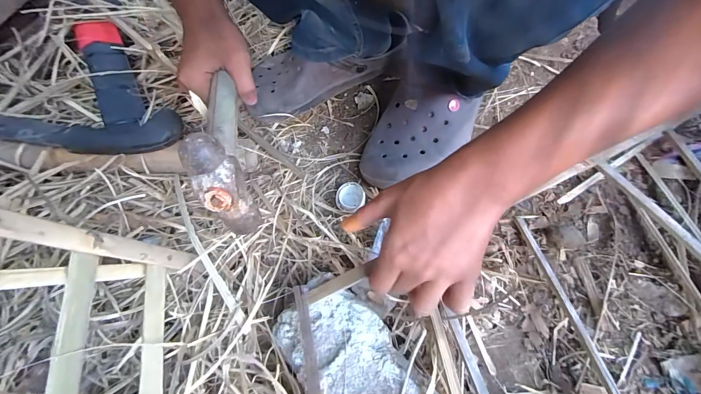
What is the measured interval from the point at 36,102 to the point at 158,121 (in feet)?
0.913

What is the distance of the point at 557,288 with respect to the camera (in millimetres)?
316

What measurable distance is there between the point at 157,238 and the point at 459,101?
410 millimetres

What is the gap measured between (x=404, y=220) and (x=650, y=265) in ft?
0.979

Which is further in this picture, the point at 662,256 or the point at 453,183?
the point at 662,256

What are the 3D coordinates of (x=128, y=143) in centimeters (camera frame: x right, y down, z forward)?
(-28.3, -6.8, 40.6)

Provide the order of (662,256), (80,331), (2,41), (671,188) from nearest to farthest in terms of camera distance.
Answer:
(80,331), (662,256), (671,188), (2,41)

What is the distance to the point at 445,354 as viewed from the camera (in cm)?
27.3

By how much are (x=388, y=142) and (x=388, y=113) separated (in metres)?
0.041

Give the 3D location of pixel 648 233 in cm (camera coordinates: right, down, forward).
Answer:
(33.2, 4.1, 35.5)

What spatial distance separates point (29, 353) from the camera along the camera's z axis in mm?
313

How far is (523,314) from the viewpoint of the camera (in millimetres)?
326

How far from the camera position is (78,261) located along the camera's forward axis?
9.82 inches

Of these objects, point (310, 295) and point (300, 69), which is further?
point (300, 69)

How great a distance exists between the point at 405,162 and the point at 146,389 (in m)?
0.336

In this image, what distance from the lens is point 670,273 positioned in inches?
13.04

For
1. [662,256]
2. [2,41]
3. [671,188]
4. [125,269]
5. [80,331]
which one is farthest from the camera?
[2,41]

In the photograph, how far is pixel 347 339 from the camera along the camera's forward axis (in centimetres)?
27.6

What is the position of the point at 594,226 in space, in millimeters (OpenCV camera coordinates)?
(281, 34, 368)

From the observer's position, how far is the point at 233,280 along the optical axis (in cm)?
33.3

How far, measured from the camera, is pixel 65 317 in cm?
22.6

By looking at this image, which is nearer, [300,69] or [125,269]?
[125,269]

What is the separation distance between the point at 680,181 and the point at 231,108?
49.9cm
